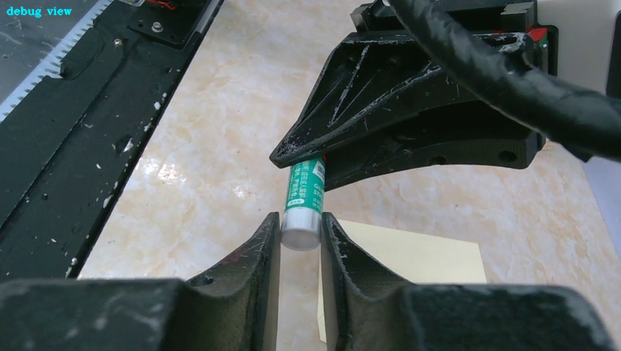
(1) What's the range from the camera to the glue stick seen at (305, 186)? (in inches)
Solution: 6.1
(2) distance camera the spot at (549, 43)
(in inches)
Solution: 4.8
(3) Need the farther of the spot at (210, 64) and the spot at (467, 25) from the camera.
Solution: spot at (210, 64)
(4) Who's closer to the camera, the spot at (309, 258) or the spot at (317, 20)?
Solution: spot at (309, 258)
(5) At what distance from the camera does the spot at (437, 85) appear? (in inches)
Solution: 5.2
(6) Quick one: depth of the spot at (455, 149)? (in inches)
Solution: 6.2
